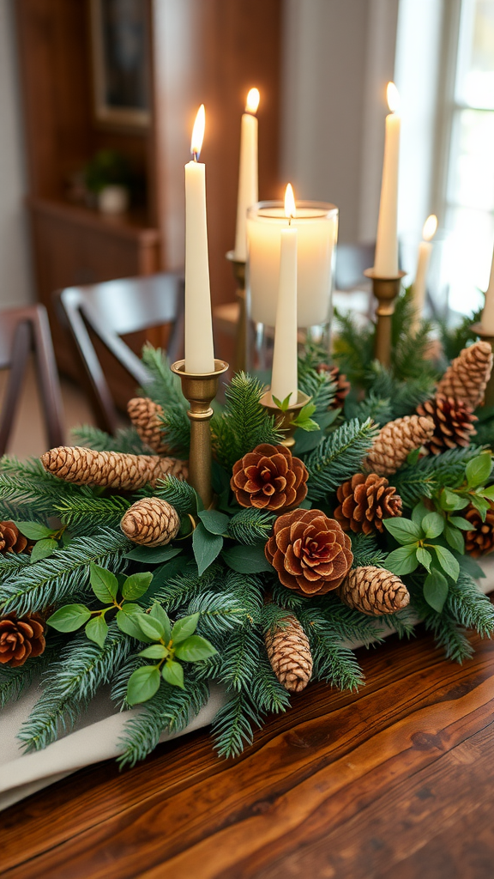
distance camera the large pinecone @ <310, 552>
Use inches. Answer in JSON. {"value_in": 34.8}
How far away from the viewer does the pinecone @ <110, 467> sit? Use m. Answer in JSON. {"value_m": 0.941}
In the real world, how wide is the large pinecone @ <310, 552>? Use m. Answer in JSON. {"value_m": 0.069}
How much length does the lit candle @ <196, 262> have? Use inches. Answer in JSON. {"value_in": 7.7}
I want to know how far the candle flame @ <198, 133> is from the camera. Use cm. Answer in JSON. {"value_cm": 88.0}
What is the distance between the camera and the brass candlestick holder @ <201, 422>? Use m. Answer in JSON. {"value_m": 0.911}
